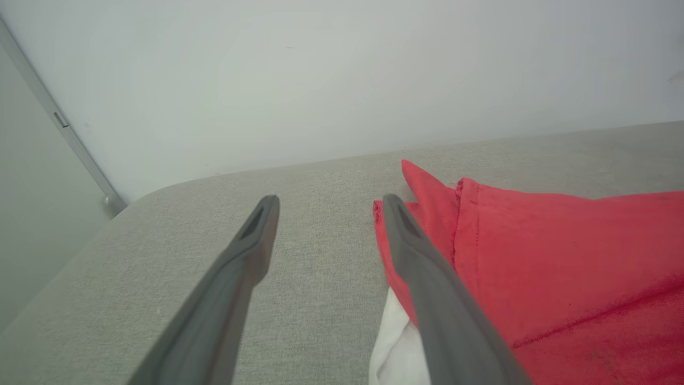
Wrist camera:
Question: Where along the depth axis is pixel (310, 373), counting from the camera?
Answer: Approximately 16.9 centimetres.

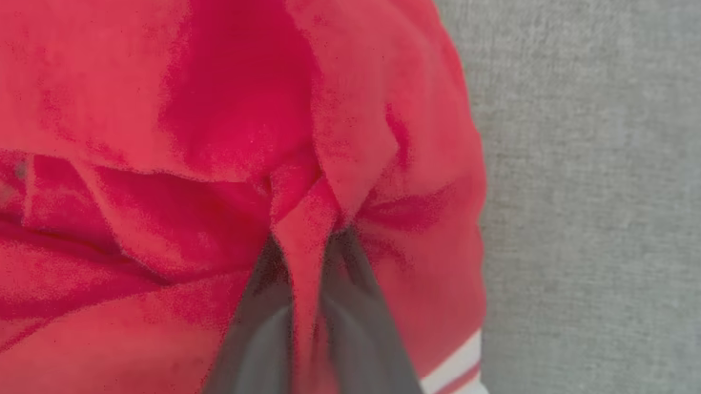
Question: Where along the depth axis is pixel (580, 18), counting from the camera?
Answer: Approximately 13.5 centimetres.

